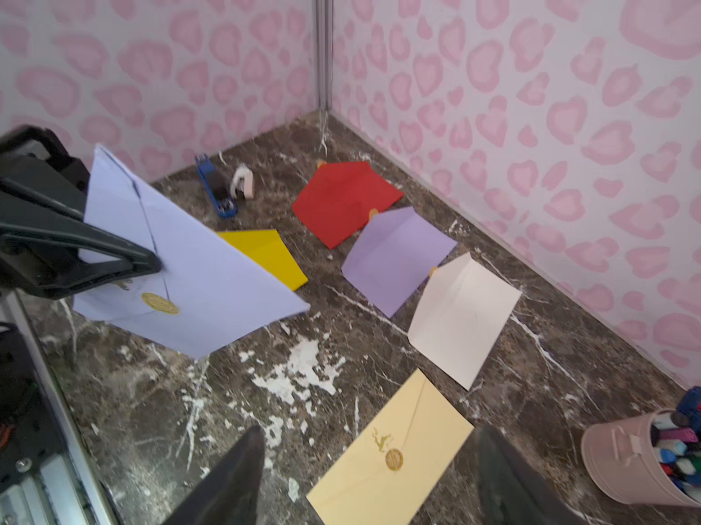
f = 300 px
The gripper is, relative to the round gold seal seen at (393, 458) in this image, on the left.
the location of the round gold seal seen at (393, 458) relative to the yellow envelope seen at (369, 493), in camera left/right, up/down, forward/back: 1.3 in right, 1.1 in up and 0.9 in forward
